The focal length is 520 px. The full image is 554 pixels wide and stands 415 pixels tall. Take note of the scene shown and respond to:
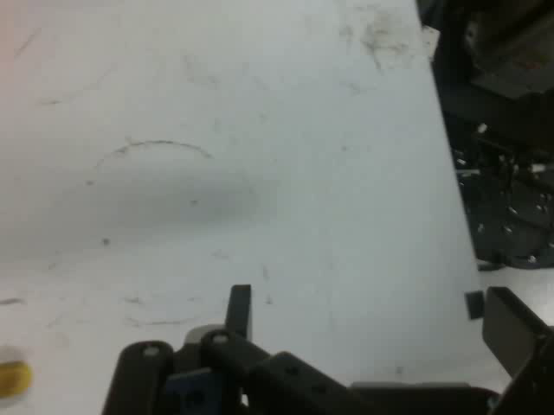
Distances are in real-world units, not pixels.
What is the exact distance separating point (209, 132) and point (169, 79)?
0.04 meters

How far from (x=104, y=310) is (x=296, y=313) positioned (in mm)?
116

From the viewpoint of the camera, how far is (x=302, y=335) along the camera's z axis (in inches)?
13.07

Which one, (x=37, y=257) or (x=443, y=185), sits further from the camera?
(x=443, y=185)

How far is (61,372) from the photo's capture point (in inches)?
11.91

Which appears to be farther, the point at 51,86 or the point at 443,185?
the point at 443,185

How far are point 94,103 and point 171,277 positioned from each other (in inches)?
4.48

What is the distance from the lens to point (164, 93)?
1.059ft

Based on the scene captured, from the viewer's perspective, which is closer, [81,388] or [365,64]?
[81,388]

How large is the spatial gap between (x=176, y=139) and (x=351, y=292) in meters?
0.15

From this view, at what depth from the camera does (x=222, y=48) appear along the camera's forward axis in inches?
13.01

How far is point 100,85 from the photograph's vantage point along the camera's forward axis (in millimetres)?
315

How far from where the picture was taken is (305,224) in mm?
337

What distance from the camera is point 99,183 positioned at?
12.29 inches

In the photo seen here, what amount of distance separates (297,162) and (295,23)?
0.09 metres

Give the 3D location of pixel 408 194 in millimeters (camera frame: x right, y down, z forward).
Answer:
(88, -8, 352)

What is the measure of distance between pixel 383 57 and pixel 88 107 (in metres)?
0.19

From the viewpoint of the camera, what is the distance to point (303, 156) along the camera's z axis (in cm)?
33.9

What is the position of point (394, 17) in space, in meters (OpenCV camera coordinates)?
(0.079, -0.128, 0.357)

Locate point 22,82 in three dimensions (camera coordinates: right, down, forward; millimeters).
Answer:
(-147, -72, 306)

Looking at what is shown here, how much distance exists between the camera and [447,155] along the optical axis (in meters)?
0.36
